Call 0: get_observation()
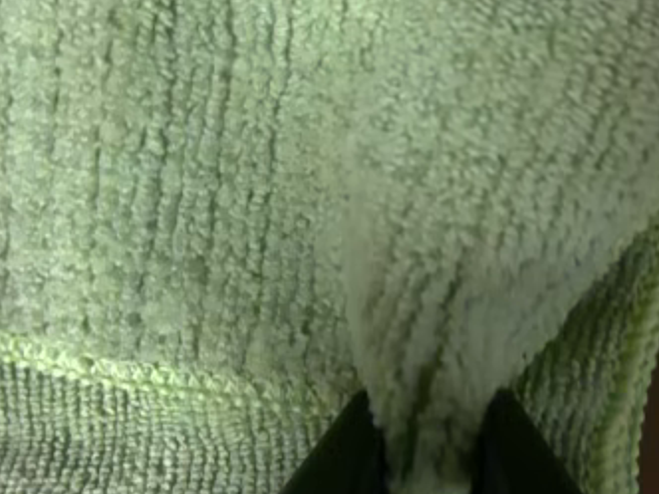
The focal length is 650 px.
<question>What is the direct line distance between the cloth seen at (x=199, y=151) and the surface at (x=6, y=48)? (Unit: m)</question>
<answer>about 0.035 m</answer>
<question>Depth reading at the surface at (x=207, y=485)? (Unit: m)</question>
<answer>about 0.107 m</answer>
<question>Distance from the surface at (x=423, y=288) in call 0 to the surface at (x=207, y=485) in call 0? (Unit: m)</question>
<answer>about 0.047 m</answer>
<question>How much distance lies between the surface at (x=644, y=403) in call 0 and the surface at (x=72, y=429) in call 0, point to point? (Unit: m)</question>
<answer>about 0.090 m</answer>
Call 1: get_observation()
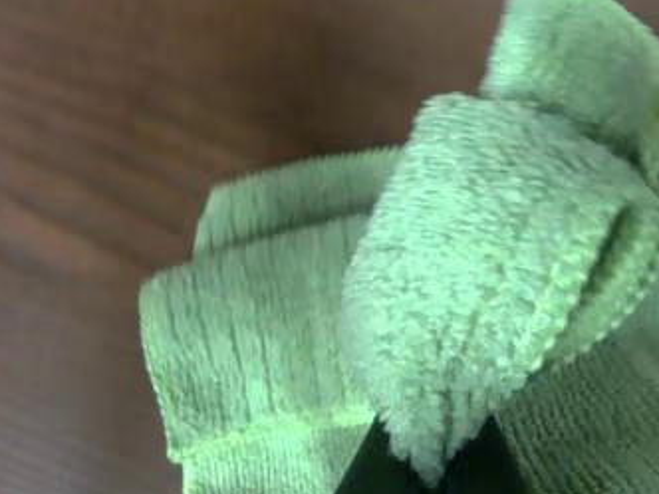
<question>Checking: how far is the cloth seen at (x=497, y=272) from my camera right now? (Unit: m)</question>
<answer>about 0.076 m</answer>
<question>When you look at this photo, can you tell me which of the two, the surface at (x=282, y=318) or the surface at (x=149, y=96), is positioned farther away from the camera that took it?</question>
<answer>the surface at (x=149, y=96)</answer>
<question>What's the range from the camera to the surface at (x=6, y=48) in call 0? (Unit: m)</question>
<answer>about 0.110 m</answer>
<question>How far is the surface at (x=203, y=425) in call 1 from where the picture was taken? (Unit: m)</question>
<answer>about 0.193 m</answer>
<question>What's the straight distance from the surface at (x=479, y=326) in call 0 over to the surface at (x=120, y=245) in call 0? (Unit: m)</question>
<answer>about 0.058 m</answer>
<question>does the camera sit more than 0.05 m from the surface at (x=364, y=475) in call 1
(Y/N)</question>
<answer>Y</answer>
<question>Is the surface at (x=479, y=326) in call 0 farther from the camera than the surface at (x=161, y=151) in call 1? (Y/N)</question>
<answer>N</answer>
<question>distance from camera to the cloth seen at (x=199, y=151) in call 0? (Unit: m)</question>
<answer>about 0.105 m</answer>
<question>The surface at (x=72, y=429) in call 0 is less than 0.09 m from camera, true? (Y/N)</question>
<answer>N</answer>
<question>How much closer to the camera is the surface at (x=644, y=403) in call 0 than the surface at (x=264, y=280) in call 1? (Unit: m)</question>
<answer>0.107 m</answer>
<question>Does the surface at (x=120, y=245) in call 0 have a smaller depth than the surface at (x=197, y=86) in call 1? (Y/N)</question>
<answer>Y</answer>
